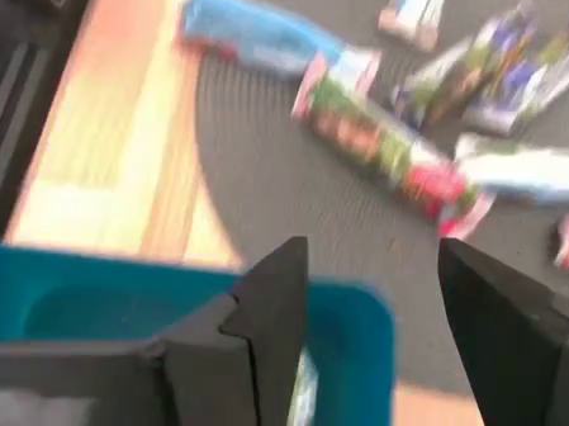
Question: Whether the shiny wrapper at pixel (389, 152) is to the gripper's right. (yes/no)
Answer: Yes.

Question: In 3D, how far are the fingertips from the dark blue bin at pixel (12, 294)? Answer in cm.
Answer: About 19.2 centimetres.

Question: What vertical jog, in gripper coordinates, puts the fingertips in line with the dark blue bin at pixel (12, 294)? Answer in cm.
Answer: Down by 5.9 centimetres.

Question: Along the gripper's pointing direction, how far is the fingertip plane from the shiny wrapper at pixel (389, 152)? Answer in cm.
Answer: About 13.3 centimetres.

